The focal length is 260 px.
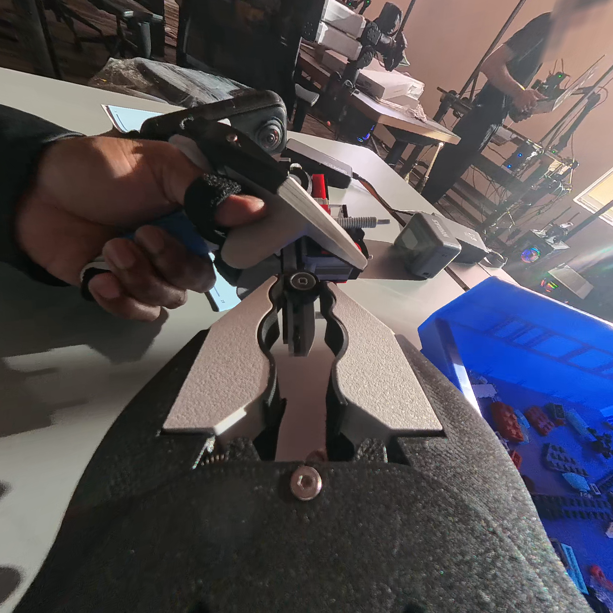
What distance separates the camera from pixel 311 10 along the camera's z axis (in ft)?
2.880

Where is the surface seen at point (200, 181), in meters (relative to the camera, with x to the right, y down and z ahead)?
(-0.054, -0.064, 0.131)

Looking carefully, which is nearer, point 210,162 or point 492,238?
point 210,162

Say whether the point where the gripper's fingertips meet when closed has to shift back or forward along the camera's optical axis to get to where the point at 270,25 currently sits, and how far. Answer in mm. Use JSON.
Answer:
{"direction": "forward", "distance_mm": 840}

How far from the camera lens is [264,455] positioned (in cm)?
16.2

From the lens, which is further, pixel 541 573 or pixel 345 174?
pixel 345 174

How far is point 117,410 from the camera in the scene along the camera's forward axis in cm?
15.0

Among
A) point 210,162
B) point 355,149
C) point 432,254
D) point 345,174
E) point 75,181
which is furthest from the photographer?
point 355,149

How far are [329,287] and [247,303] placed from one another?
4.1 centimetres

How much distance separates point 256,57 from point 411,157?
2.435 meters

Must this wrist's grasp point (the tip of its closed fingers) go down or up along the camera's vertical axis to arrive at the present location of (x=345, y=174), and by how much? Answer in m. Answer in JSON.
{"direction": "up", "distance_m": 0.213}

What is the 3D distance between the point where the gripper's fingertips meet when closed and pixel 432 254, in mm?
246

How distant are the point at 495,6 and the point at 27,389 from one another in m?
4.565

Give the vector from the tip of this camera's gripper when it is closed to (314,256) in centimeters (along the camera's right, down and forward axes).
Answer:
(0.6, -1.5, 0.2)

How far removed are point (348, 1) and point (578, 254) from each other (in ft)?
9.662

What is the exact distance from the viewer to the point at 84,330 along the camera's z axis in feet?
0.559

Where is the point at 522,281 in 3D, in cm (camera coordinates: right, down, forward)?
(179.0, -21.0, 212.9)

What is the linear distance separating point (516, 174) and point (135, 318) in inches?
111.75

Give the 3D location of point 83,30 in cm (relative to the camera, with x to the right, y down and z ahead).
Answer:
(-210.9, -261.7, 243.6)

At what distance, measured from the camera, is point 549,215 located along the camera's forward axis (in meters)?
2.628

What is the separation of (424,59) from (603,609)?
4748mm

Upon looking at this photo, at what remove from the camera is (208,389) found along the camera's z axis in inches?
2.88

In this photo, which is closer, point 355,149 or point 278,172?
point 278,172

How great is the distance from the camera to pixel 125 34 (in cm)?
232.8

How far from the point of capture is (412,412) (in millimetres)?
69

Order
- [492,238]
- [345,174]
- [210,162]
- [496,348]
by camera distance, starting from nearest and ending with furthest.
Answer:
[210,162] → [496,348] → [345,174] → [492,238]

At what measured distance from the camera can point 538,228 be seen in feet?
8.599
